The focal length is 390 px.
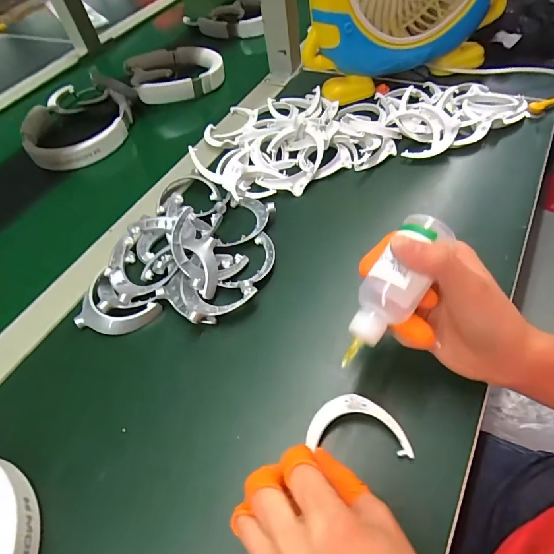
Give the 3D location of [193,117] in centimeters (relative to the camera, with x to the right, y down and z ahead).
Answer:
(-12.6, -24.1, 58.3)

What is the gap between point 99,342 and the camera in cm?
33.6

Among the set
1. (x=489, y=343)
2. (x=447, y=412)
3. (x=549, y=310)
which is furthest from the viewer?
(x=549, y=310)

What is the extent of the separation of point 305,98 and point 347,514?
0.490m

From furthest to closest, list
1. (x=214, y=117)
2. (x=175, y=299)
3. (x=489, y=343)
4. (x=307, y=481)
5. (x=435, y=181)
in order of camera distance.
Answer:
1. (x=214, y=117)
2. (x=435, y=181)
3. (x=175, y=299)
4. (x=489, y=343)
5. (x=307, y=481)

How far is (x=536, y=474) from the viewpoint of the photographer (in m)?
0.399

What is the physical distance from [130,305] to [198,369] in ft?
0.289

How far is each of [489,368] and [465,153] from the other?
0.924ft

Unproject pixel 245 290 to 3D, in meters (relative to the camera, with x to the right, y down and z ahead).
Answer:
(-0.027, 0.012, 0.331)

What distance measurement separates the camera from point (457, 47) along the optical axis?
520 millimetres

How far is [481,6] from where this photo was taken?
479mm

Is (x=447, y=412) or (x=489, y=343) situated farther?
(x=447, y=412)

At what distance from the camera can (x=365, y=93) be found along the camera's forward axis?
514mm

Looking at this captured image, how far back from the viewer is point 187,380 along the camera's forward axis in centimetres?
32.0

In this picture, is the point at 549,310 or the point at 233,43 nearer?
the point at 233,43

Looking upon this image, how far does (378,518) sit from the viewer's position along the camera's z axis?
20.4cm

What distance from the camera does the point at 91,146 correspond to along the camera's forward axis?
1.658 ft

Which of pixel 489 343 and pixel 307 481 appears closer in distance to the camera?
pixel 307 481

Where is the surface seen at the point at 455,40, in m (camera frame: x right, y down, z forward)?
(0.234, -0.310, 0.507)

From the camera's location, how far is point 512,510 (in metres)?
0.379

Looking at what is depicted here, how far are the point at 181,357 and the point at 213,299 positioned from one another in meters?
0.057

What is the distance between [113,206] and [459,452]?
59.0 centimetres

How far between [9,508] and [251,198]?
12.52 inches
